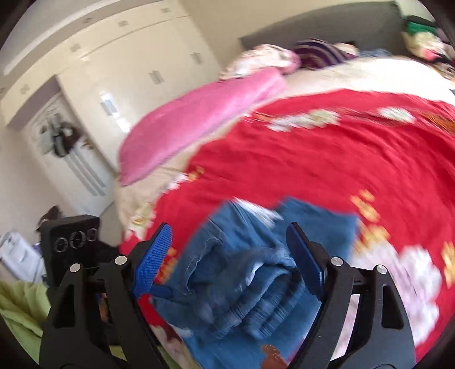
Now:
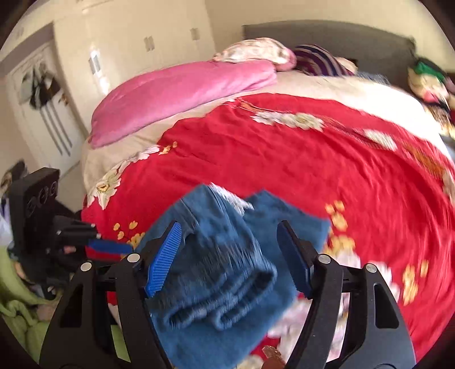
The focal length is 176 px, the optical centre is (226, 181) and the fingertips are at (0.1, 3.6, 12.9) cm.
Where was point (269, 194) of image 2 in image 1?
[295, 200]
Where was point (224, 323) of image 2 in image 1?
[262, 332]
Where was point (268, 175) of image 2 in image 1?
[292, 181]
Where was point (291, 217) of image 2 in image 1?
[319, 218]
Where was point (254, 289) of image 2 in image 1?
[289, 293]
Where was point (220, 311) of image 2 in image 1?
[255, 318]
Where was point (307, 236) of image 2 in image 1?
[336, 234]
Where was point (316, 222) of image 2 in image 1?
[343, 218]
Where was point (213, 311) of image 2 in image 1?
[247, 319]
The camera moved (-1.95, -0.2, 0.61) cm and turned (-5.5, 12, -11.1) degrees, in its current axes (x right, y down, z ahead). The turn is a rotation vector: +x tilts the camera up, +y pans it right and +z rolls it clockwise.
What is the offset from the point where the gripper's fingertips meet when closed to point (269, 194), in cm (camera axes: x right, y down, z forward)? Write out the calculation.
In image 1: (295, 200)
Lens distortion: too large to triangulate
Depth by eye ≈ 23.8 cm
Right of the camera = (x − centre x) × depth ÷ focal length = (269 − 226) × 23.8 ÷ 176 = 5.8 cm
Down from the camera = (y − centre y) × depth ÷ focal length = (194 − 181) × 23.8 ÷ 176 = 1.8 cm
Offset = (right, down, depth) − fingertips = (5.8, 1.8, 23.8) − (0.1, 3.6, 12.9) = (5.7, -1.8, 10.9) cm
Between the fingers? no
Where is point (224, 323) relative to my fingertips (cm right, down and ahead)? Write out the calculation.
In image 1: (262, 332)
Lens distortion: too large to triangulate
Depth by eye ≈ 12.7 cm
Right of the camera ≈ -0.3 cm
Down from the camera ≈ 13.7 cm
Offset = (right, down, depth) − fingertips = (-0.3, 13.7, 12.7) − (0.1, 3.6, 12.9) = (-0.4, 10.1, -0.2) cm
Between the fingers? no
